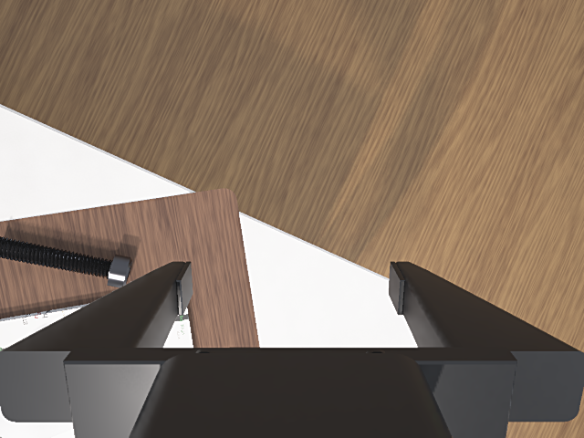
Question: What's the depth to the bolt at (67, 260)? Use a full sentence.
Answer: The bolt at (67, 260) sits 365 millimeters from the camera.

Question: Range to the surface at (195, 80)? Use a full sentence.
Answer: The distance between the lens and the surface at (195, 80) is 1139 millimeters.

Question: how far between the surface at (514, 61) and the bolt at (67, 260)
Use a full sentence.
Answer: From the surface at (514, 61) to the bolt at (67, 260) it is 1328 millimeters.

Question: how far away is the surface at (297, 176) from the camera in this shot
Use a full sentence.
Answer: The depth of the surface at (297, 176) is 1214 millimeters.

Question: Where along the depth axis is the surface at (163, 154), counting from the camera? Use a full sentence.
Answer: The z-distance from the camera to the surface at (163, 154) is 1133 millimeters.

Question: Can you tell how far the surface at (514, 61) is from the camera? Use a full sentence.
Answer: The z-distance from the camera to the surface at (514, 61) is 1338 millimeters.

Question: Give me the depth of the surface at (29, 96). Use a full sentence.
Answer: The surface at (29, 96) has a depth from the camera of 1057 millimeters.

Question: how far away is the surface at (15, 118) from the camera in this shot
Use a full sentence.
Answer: The scene depth at the surface at (15, 118) is 367 millimeters.

